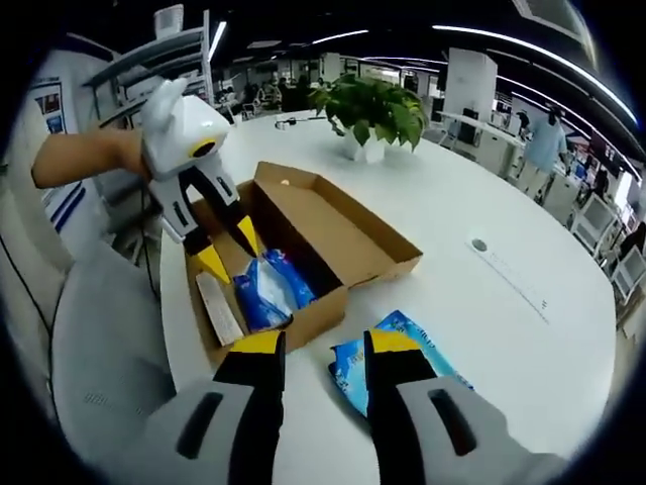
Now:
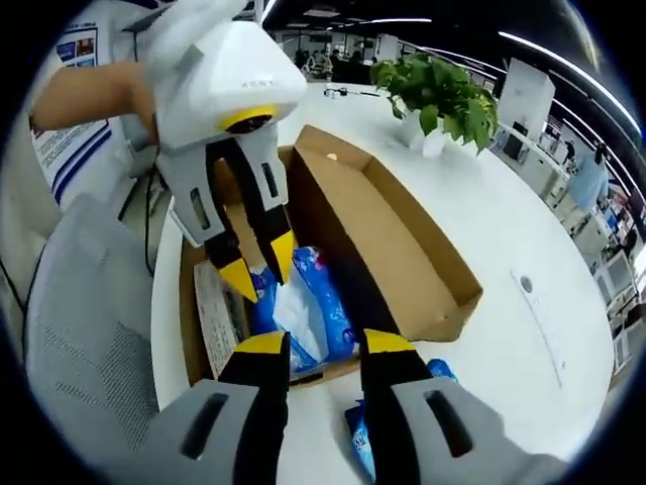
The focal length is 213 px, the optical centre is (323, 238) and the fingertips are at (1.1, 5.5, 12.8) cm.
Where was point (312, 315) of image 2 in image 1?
[286, 293]
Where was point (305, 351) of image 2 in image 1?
[284, 314]
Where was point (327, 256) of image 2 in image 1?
[291, 254]
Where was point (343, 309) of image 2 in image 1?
[308, 287]
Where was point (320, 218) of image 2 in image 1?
[282, 231]
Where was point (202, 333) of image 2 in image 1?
[209, 321]
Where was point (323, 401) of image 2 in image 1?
[308, 361]
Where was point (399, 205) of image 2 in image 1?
[344, 208]
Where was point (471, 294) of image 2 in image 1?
[411, 257]
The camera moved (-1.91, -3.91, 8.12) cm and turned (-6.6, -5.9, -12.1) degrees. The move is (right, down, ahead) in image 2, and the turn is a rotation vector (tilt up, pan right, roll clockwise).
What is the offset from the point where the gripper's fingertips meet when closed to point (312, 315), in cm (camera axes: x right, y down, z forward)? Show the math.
In image 1: (286, 293)
Lens distortion: small
Corrected for the turn = (286, 293) rotated by (6.6, 5.9, 12.1) degrees = (301, 261)
Disparity in y = 261 − 315 = -54 px
Pixels from centre = 261 − 238 = 23 px
Depth = (focal length × move down − pixels from centre × move ahead) ÷ disparity = (213 × (-3.91) − 23 × 8.12) ÷ (-54) = (-832.83 − 186.76) ÷ (-54) = -1019.59 ÷ (-54) = 18.9 cm
Right of the camera ≈ -1.1 cm
Down from the camera ≈ 7.1 cm
Offset = (right, down, depth) − fingertips = (-1.1, 7.1, 18.9) − (1.1, 5.5, 12.8) = (-2.2, 1.6, 6.1) cm
Is that point where the fingertips would close? no
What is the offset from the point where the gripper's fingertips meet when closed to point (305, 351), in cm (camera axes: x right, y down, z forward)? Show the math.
In image 1: (284, 314)
Lens distortion: too large to triangulate
Estimated depth ≈ 15.0 cm
Right of the camera ≈ -1.4 cm
Down from the camera ≈ 8.8 cm
Offset = (right, down, depth) − fingertips = (-1.4, 8.8, 15.0) − (1.1, 5.5, 12.8) = (-2.5, 3.3, 2.2) cm
Is that point where the fingertips would close? no
